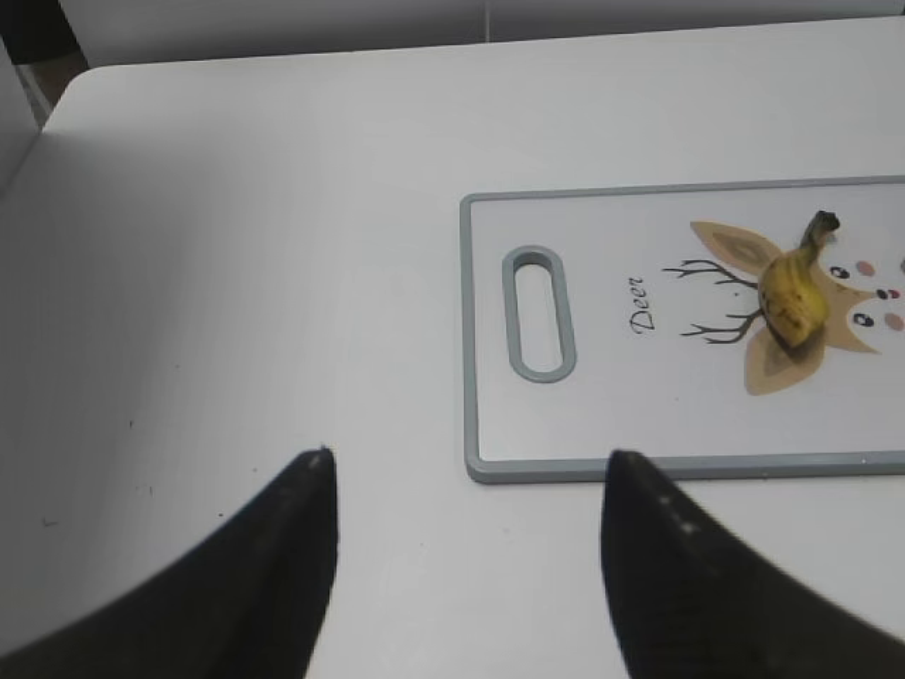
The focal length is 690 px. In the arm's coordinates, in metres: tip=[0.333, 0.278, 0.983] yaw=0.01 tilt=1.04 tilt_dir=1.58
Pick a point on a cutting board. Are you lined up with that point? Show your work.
Cutting board: at (481, 340)
Going straight down, the gripper lands: below the image
Offset right in the image: about 0.013 m
Offset up in the image: about 0.210 m
Image right, in the arm's axes = (cos(yaw), sin(yaw)) = (cos(0.01), sin(0.01)) = (1.000, 0.010)
Image up, in the arm's axes = (-sin(yaw), cos(yaw)) = (-0.010, 1.000)
Move = offset right * image right + offset up * image up = 0.013 * (1.000, 0.010) + 0.210 * (-0.010, 1.000) = (0.011, 0.210) m
Target = tip + move = (0.333, 0.278) + (0.011, 0.210) = (0.344, 0.488) m
Distance to move = sqrt(0.011^2 + 0.210^2) = 0.210 m
Lined up (within 0.02 m)? 0.210 >= 0.02, so no
